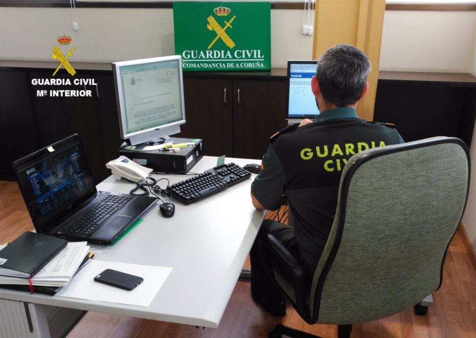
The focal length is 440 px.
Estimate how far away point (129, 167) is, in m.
2.03
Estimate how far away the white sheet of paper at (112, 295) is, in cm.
130.0
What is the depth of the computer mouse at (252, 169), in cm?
212.7
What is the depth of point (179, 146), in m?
2.24
